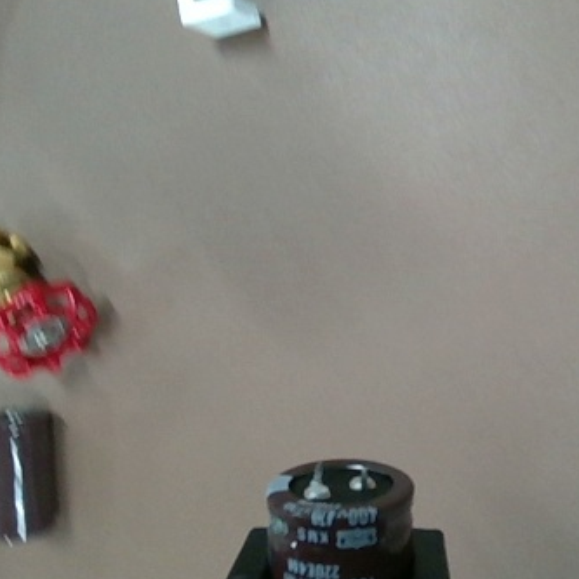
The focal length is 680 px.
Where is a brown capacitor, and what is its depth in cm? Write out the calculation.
Pixel: (19, 437)
Edges: (18, 409), (24, 539)
Size in pixels = √((24 - 18)² + (539 - 409)²) = 130 px
True size ≈ 6.5 cm
Depth = focal length · true size / size in pixels = 680 · 6.5 / 130 = 34.0 cm
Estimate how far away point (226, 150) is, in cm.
30.8
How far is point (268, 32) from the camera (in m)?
0.30
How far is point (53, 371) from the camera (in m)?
0.34
